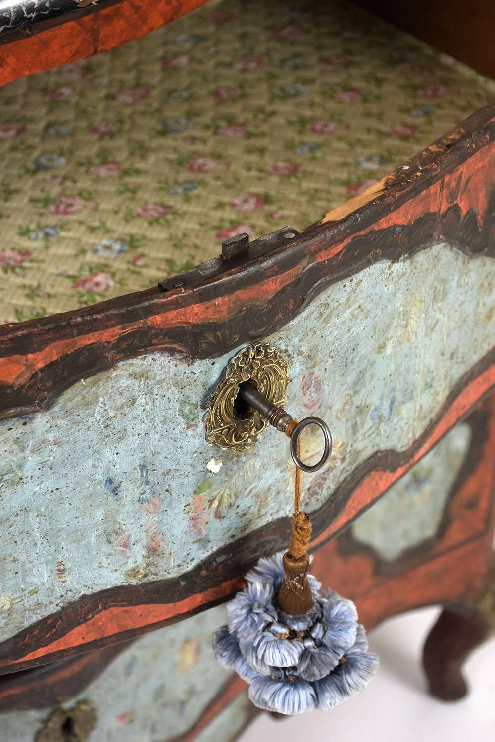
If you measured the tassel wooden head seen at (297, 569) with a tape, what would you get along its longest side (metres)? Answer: 0.058 m.
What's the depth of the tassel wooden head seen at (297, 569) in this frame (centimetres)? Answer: 98.0 cm.
